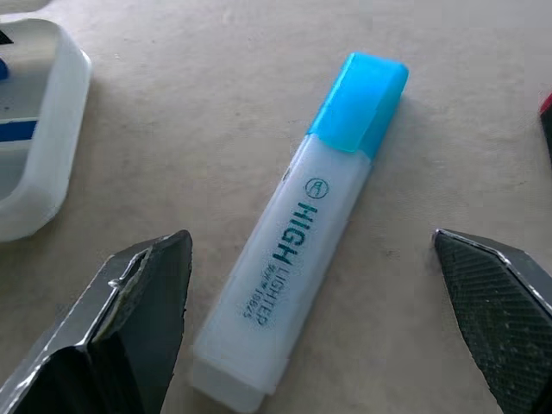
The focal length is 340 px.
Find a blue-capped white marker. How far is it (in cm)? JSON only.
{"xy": [244, 344], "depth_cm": 8.5}
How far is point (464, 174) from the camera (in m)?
0.113
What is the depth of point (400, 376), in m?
0.088
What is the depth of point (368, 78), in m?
0.115
